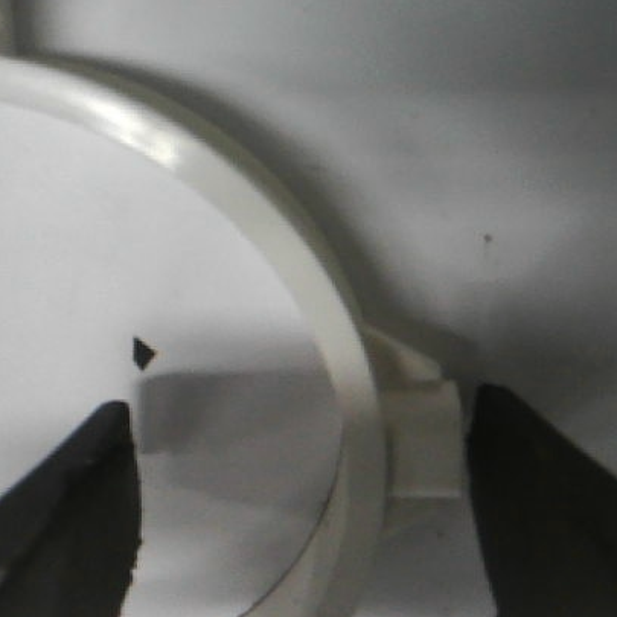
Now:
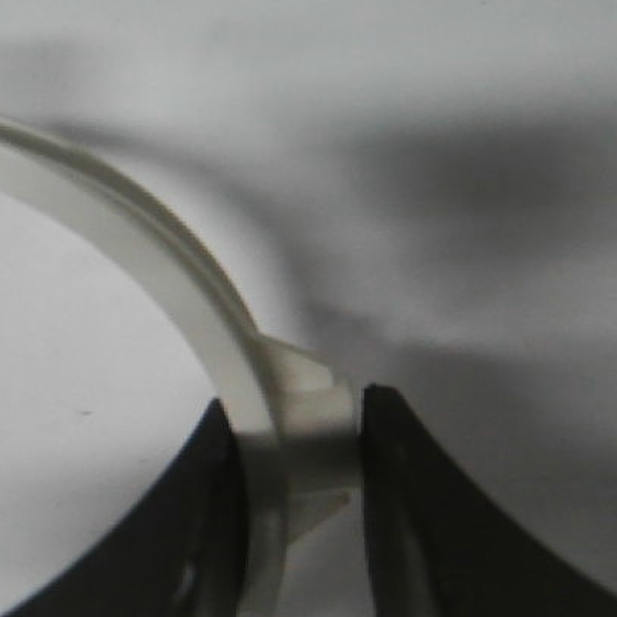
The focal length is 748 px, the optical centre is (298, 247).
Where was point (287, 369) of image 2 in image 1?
moved
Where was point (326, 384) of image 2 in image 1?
moved
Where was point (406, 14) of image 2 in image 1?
out of view
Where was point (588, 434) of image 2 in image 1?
out of view
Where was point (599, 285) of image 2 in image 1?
out of view
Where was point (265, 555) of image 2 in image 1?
on the gripper
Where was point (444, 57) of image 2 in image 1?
out of view
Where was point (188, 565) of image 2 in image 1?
on the gripper
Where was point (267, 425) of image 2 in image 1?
moved
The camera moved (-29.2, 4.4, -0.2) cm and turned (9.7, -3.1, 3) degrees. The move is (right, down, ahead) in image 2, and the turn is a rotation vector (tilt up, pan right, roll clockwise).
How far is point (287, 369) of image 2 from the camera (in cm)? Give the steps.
Same point in image 1: it moved, so can't triangulate
Estimated depth ≈ 10.6 cm
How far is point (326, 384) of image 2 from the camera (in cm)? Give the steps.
Same point in image 1: it moved, so can't triangulate
Estimated depth ≈ 10.7 cm
